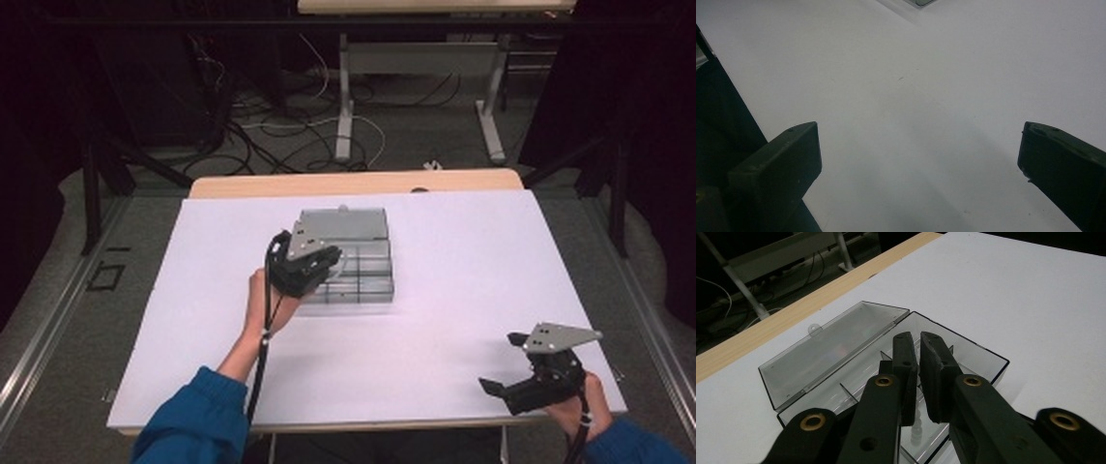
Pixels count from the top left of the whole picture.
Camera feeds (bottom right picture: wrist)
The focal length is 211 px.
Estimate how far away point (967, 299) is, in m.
0.328
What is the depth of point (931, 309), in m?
0.323
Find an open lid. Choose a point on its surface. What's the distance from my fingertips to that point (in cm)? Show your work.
Where the fingertips would meet: at (919, 362), depth ≈ 11.4 cm
Open lid: at (835, 348), depth ≈ 29.2 cm
Forward = object depth - fingertip depth = 29.2 - 11.4 = 17.8 cm
Right of the fingertips ≈ -10.1 cm
Down from the fingertips ≈ -0.7 cm
Straight-line distance = sqrt(forward^2 + right^2 + down^2) = sqrt(17.8^2 + (-10.1)^2 + (-0.7)^2) = 20.5 cm
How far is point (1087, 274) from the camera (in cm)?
33.9
